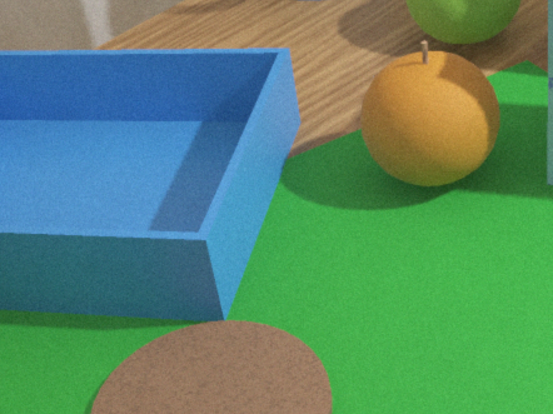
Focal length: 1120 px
From the viewpoint of this photo, the spot at (70, 289) is 45.9 cm away.
The tray located at (76, 173) has a depth from the camera of 54.7 cm.
From the look of it, the spot at (253, 214) is 48.5 cm from the camera.
